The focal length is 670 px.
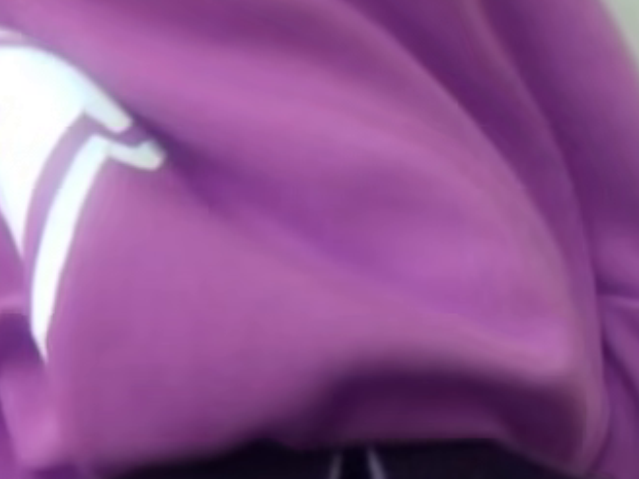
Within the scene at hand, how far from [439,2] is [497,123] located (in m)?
0.025

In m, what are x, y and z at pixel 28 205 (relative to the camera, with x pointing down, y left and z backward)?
(-0.005, 0.044, -0.095)

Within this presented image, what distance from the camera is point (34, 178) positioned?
0.313ft

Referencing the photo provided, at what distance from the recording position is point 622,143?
134 mm

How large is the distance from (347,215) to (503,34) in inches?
2.30

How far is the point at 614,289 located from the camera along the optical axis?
0.451 ft

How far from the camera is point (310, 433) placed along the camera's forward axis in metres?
0.079

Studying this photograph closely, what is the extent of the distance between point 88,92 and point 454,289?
0.064 m

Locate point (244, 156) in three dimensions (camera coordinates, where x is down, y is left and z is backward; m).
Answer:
(-0.012, 0.011, -0.098)

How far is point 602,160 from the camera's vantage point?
0.133 meters

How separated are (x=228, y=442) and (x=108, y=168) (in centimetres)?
4.4

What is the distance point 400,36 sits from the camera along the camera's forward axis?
4.64 inches

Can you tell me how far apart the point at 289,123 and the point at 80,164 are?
0.032 metres

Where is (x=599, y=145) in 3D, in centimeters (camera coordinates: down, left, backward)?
(-2.0, -5.9, -13.3)

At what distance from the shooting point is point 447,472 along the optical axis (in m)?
0.066

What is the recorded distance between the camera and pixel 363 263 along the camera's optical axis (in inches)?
3.71

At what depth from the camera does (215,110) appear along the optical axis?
9.9 cm
